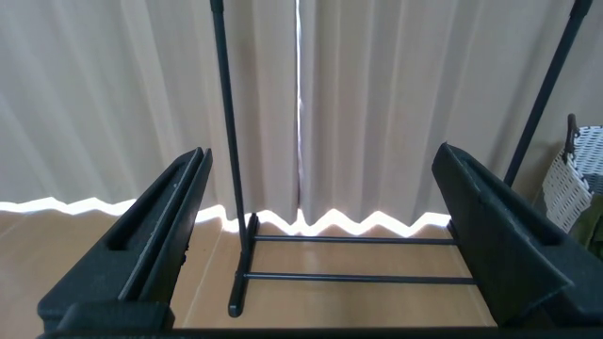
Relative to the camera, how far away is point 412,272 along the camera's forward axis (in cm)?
98.9

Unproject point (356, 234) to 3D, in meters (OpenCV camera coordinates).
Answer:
(0.212, 0.244, 1.129)

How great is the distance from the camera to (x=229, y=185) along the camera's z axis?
1104 mm

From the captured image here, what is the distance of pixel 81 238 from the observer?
1.143 meters

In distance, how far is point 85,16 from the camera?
0.851 metres

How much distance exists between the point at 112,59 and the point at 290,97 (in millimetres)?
546

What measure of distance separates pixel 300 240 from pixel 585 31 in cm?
99.0

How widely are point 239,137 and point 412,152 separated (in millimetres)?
560

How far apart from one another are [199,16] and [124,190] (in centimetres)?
73.7

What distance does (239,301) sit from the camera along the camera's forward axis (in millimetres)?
884

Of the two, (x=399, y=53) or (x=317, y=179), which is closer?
(x=399, y=53)

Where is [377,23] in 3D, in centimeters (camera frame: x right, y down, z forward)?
(20.2, -37.3, 79.1)

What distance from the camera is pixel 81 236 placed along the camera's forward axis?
114.7cm

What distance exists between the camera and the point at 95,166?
1.140 metres

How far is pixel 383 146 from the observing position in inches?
39.64

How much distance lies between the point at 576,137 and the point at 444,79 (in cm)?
36.1

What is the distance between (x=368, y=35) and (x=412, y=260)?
2.360ft

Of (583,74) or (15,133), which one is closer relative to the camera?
(583,74)

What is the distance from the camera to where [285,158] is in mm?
1023

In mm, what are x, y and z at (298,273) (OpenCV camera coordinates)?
(-2, 340, 994)
